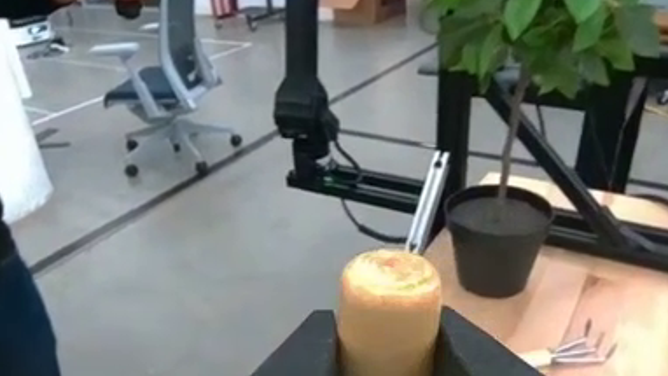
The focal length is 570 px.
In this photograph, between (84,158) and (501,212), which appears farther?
(84,158)

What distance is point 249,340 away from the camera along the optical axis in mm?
1815

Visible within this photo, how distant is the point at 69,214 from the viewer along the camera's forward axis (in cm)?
267.1

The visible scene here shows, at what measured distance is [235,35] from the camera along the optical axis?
5.65m

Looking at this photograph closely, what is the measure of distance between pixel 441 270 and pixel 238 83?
390.0 centimetres

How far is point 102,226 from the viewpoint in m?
2.55

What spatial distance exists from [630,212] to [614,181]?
21.57 inches

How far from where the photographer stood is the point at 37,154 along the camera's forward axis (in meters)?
2.79

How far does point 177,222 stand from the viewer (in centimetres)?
254.8

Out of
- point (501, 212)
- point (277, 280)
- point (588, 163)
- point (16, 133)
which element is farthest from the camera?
point (16, 133)

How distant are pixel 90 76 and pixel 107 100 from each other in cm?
215.5

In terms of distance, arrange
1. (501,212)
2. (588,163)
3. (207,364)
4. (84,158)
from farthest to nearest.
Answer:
(84,158)
(207,364)
(588,163)
(501,212)

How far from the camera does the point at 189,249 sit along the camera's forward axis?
234.2 centimetres

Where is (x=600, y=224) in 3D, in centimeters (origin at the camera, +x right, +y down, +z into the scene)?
(33.1, 4.7, 70.6)

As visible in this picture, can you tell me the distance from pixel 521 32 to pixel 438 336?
1.370 ft

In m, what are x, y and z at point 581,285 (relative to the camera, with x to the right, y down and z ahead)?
(0.294, 0.117, 0.669)

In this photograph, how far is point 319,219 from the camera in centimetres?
251.3

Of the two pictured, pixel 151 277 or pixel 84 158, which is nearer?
pixel 151 277

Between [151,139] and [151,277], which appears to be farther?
[151,139]

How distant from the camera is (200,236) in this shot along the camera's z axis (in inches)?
95.47

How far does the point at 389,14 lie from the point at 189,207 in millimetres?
3880

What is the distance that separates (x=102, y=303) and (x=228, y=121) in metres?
1.87

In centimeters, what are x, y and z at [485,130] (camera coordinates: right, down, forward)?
(78.9, -29.5, 301.0)
